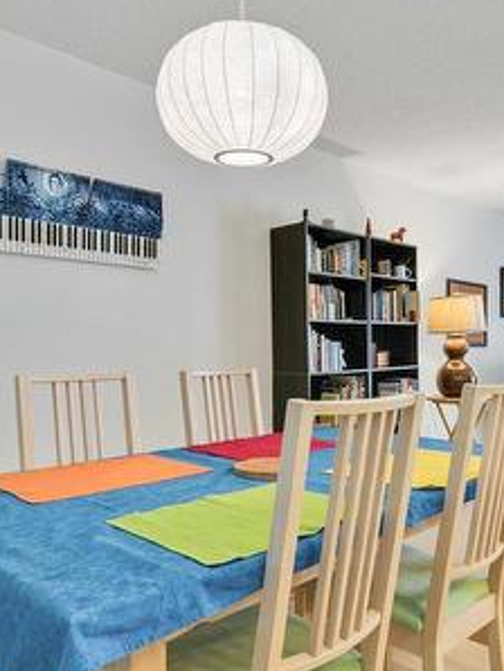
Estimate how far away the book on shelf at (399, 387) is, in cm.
432.0
